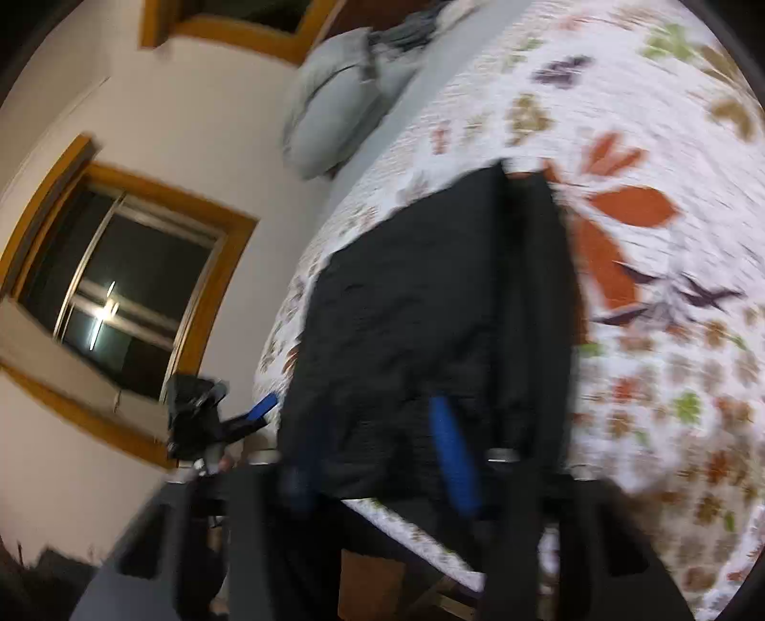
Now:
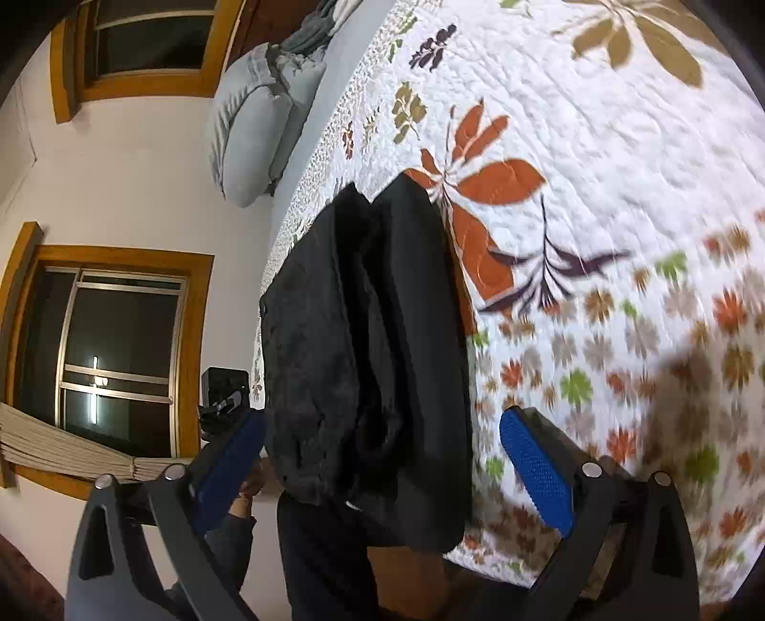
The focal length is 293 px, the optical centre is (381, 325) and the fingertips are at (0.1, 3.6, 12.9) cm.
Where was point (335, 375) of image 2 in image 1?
[460, 351]
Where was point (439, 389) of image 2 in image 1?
[555, 391]
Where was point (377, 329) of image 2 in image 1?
[518, 311]
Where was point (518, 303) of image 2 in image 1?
[639, 320]
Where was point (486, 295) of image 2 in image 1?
[608, 307]
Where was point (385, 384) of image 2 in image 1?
[517, 373]
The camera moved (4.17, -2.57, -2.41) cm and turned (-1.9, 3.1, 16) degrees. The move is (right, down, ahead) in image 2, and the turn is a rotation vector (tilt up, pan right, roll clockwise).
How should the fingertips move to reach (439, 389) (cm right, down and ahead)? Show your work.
Same point in image 1: (555, 391)
Lens distortion: too large to triangulate
Estimated depth ~ 13.4 cm
Right of the camera = (x - centre x) * depth / focal length = (439 - 381) * 13.4 / 293 = 2.7 cm
Down from the camera = (y - centre y) * depth / focal length = (389 - 325) * 13.4 / 293 = 2.9 cm
From the fingertips = (right, down, depth) - fingertips = (2.7, 2.9, 13.4) - (0.1, 3.6, 12.9) = (2.6, -0.7, 0.5) cm
Between the fingers? maybe
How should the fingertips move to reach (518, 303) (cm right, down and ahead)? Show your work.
Same point in image 1: (639, 320)
Lens distortion: too large to triangulate
Estimated depth ~ 11.8 cm
Right of the camera ~ 6.0 cm
Down from the camera ~ -1.0 cm
From the fingertips = (right, down, depth) - fingertips = (6.0, -1.0, 11.8) - (0.1, 3.6, 12.9) = (5.9, -4.6, -1.1) cm
Between the fingers? no
